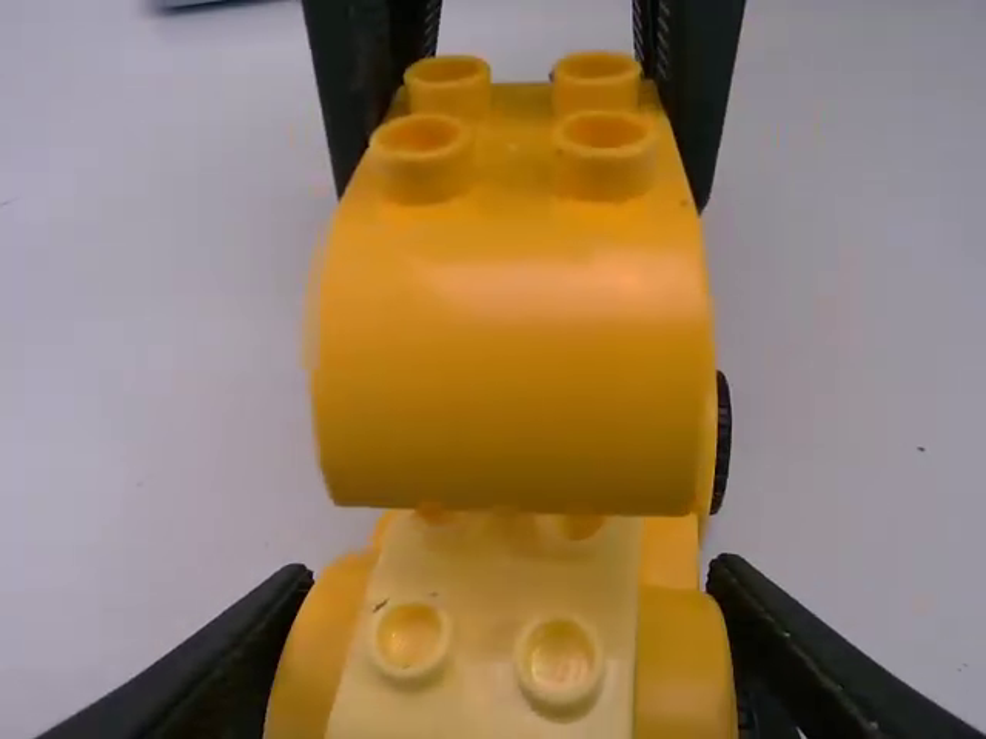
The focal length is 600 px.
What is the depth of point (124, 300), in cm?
17.8
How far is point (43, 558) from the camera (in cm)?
12.5
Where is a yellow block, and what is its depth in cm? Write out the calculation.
Position in the image: (495, 631)
Endpoints: (357, 624), (636, 634)
Size in pixels = √((636 - 357)² + (634 - 624)²) = 279 px
True size ≈ 2.8 cm
Distance from the camera = focal length × true size / size in pixels = 600 × 2.8 / 279 = 6.0 cm
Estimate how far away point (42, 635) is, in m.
0.114
